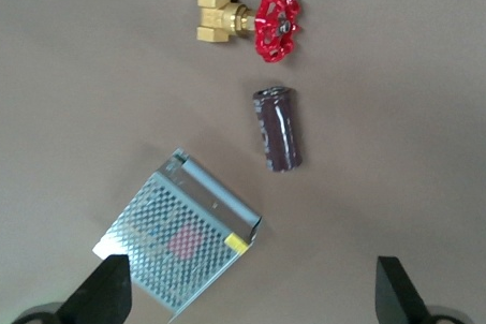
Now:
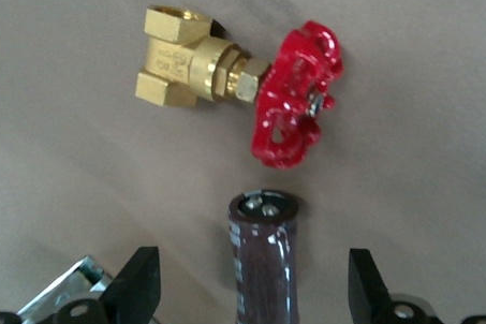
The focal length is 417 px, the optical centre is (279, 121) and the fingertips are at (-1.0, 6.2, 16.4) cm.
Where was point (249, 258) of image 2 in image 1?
[267, 116]
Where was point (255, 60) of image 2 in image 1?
[254, 11]
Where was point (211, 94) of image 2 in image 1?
[235, 31]
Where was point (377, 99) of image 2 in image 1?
[323, 24]
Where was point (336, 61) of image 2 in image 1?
[292, 3]
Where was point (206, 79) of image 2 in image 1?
[231, 24]
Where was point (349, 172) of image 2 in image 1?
[316, 68]
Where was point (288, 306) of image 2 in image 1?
[291, 144]
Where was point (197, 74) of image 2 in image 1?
[226, 22]
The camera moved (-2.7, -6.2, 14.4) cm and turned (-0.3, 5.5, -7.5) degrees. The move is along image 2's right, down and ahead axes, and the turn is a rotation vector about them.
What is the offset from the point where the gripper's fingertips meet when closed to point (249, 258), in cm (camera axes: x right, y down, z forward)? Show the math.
Match in image 1: (267, 116)
Lens distortion: small
Corrected for the turn = (267, 116) rotated by (0.3, -5.5, 7.5) degrees = (228, 110)
Parallax in y = 110 - 258 = -148 px
Pixels from centre = 110 - 121 = -11 px
Depth = (focal length · move down - pixels from centre · move ahead) / parallax = (417 · (-6.2) - (-11) · 14.4) / (-148) = (-2585.4 - (-158.4)) / (-148) = -2427 / (-148) = 16.4 cm
Right of the camera = (x - centre x) · depth / focal length = (249 - 279) · 16.4 / 417 = -1.2 cm
Down from the camera = (y - centre y) · depth / focal length = (258 - 121) · 16.4 / 417 = 5.4 cm
Offset = (right, down, depth) - fingertips = (-1.2, 5.4, 16.4) - (-1.0, 6.2, 16.4) = (-0.2, -0.8, 0.0) cm
Between the fingers? yes
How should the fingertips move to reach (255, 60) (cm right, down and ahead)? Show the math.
Match in image 1: (254, 11)
Lens distortion: small
Corrected for the turn = (254, 11) rotated by (0.3, -5.5, 7.5) degrees = (228, 3)
Parallax in y = 3 - 60 = -57 px
Pixels from centre = 3 - 121 = -118 px
Depth = (focal length · move down - pixels from centre · move ahead) / parallax = (417 · (-6.2) - (-118) · 14.4) / (-57) = (-2585.4 - (-1699.2)) / (-57) = -886.2 / (-57) = 15.5 cm
Right of the camera = (x - centre x) · depth / focal length = (255 - 279) · 15.5 / 417 = -0.9 cm
Down from the camera = (y - centre y) · depth / focal length = (60 - 121) · 15.5 / 417 = -2.3 cm
Offset = (right, down, depth) - fingertips = (-0.9, -2.3, 15.5) - (-1.0, 6.2, 16.4) = (0.1, -8.5, -0.9) cm
Between the fingers? no
